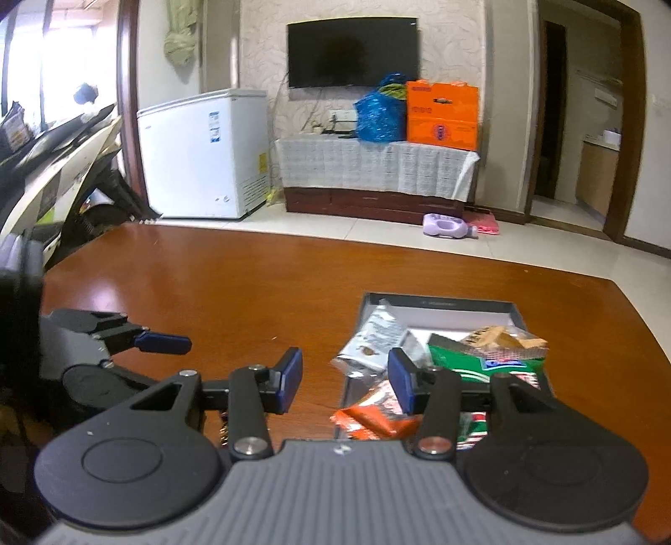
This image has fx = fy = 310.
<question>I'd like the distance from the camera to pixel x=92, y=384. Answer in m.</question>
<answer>0.13</answer>
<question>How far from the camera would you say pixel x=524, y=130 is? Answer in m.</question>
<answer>1.68</answer>
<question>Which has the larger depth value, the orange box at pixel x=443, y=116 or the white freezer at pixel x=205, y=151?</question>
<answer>white freezer</answer>
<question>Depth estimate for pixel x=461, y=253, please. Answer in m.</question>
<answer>1.56</answer>
